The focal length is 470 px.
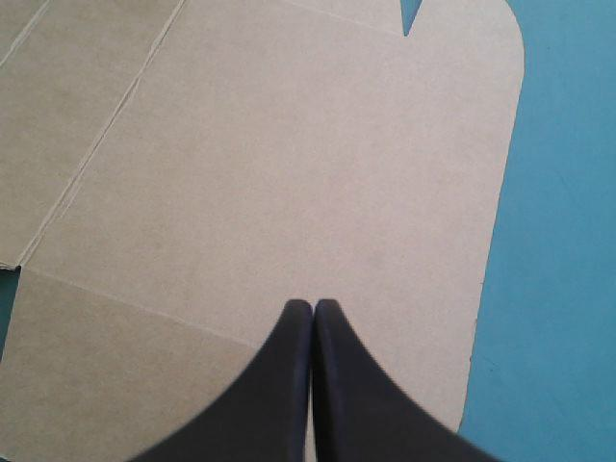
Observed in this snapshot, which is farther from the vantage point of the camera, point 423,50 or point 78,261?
point 423,50

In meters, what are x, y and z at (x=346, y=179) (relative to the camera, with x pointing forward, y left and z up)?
(0.341, -0.028, 0.021)

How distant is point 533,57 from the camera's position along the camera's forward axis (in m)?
0.400

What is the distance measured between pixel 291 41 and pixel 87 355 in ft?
0.892

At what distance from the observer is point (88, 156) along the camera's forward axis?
1.092 feet

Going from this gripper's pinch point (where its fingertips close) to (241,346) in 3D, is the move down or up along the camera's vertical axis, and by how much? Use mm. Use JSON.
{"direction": "down", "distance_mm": 52}

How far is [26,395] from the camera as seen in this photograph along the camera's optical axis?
0.889ft

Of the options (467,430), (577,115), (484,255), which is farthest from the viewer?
(577,115)

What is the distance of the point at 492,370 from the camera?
29.6cm

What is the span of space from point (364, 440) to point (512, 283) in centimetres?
28.7

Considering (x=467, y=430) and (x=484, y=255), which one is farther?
(x=484, y=255)

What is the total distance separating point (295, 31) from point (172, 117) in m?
0.127

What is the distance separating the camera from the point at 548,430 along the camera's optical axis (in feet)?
0.933

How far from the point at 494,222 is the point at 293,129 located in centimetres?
15.9

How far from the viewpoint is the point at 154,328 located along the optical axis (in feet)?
0.953

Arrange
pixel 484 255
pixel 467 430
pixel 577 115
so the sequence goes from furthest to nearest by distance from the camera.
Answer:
1. pixel 577 115
2. pixel 484 255
3. pixel 467 430

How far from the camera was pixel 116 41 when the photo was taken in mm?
373

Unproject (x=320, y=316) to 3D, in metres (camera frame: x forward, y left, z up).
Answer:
(0.107, -0.003, -0.024)

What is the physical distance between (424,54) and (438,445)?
14.70 inches

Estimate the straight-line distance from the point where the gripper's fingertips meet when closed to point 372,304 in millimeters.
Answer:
191

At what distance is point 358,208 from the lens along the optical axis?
1.093 ft

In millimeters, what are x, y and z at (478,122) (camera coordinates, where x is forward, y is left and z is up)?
(369, -133, 67)

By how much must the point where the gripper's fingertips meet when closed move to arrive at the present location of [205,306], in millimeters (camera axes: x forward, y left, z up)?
(176, 65, -29)

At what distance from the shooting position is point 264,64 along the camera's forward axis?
376 millimetres

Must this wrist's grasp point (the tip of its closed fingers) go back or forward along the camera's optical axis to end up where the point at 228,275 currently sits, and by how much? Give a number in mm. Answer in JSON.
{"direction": "forward", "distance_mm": 185}

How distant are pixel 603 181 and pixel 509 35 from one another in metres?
0.145

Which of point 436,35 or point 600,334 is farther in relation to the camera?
point 436,35
